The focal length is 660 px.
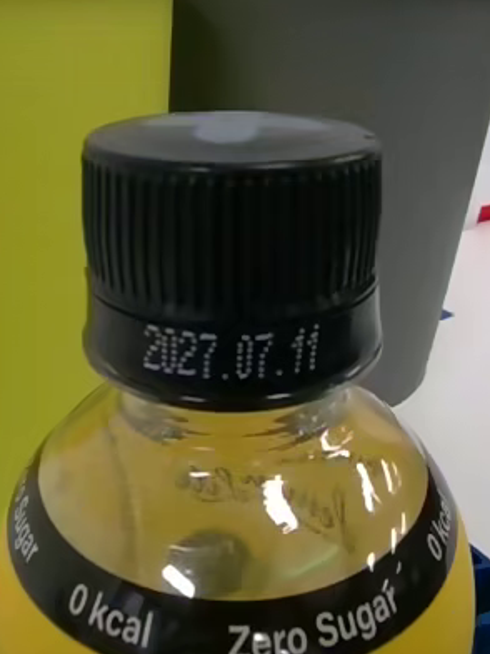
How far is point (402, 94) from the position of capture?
0.290 metres

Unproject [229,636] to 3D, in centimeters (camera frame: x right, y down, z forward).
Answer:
(-0.2, 3.5, 7.4)

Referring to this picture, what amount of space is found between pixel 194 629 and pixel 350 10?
0.836ft

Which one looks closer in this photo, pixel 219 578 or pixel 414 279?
pixel 219 578

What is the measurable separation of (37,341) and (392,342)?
0.211 metres

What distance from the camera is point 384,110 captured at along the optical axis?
29.2cm

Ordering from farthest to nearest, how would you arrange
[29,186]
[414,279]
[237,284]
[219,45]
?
[414,279] → [219,45] → [29,186] → [237,284]

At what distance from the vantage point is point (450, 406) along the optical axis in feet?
1.275

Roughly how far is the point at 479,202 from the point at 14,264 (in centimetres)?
57.8

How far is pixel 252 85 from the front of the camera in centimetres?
28.8

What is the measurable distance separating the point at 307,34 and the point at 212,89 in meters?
0.048

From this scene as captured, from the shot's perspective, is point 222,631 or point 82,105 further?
point 82,105

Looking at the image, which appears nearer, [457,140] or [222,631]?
[222,631]

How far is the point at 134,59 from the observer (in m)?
0.217

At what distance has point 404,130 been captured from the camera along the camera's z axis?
0.301 meters

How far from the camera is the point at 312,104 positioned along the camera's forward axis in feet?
0.947

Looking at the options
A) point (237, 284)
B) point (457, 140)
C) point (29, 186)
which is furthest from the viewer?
point (457, 140)

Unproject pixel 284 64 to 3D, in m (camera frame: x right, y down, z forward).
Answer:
(0.017, -0.113, 0.280)

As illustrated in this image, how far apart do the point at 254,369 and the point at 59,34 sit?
15.3cm

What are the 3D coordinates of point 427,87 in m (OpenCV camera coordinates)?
(0.082, -0.107, 0.292)

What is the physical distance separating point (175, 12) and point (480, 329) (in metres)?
0.315

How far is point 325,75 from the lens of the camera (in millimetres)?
281

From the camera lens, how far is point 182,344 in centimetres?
7.5
